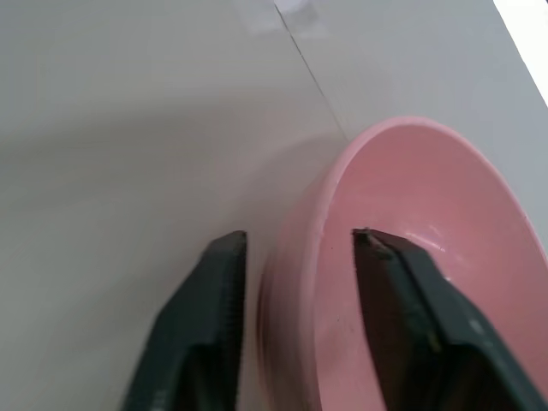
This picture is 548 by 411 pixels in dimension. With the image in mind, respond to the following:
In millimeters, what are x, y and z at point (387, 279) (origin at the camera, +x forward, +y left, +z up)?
(71, -25, -16)

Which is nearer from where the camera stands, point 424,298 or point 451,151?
point 424,298

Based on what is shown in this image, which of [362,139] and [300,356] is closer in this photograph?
[300,356]

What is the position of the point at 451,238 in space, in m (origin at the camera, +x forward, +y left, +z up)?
(0.169, -0.092, -0.017)

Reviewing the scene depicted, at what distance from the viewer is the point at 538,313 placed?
15.3 cm

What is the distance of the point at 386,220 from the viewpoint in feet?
0.499

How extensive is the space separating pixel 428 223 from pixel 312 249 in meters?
0.107

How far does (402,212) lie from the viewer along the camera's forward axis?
15.5cm

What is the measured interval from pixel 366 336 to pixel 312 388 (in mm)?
23

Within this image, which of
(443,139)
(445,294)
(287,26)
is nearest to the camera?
(445,294)

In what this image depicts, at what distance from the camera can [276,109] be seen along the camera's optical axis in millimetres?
172

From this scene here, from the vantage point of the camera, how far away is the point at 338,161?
0.311ft

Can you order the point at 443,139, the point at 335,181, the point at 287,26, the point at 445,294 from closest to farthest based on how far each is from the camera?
the point at 445,294 → the point at 335,181 → the point at 443,139 → the point at 287,26

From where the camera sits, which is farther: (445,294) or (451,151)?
(451,151)

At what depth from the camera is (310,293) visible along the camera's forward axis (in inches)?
2.99

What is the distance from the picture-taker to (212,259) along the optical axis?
7.4 centimetres

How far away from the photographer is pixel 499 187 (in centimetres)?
14.9

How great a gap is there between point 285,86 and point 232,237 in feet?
0.398

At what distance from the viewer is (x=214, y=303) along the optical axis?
0.064 m

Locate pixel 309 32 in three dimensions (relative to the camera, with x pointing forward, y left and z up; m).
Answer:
(0.205, -0.024, 0.105)

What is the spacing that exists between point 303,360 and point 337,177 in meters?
0.047
